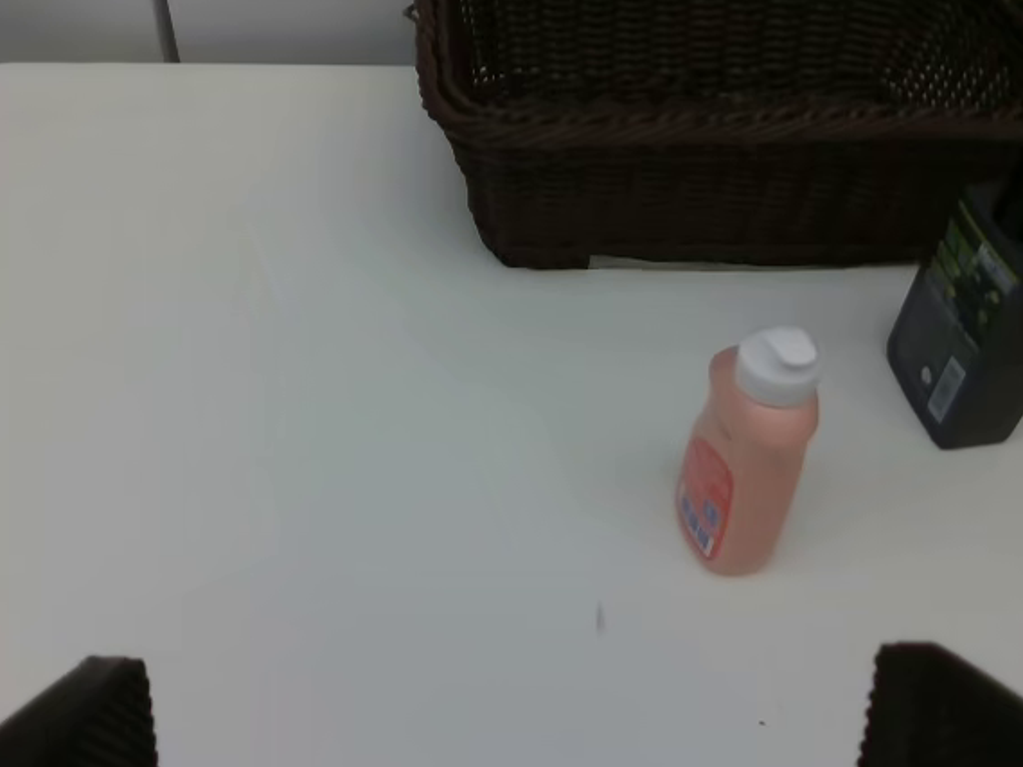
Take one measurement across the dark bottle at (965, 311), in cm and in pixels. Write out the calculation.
True size ≈ 11.1 cm
Opposite edges: (965, 189), (965, 446)
Size in pixels = 446 − 189 = 257 px
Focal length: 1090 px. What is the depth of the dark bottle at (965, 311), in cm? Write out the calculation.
Depth = focal length × true size ÷ size in pixels = 1090 × 11.1 ÷ 257 = 47.1 cm
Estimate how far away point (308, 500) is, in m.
0.46
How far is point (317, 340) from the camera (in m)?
0.52
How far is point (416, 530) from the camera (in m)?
0.45
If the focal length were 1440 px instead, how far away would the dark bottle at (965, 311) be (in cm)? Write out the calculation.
Depth = focal length × true size ÷ size in pixels = 1440 × 11.1 ÷ 257 = 62.2 cm
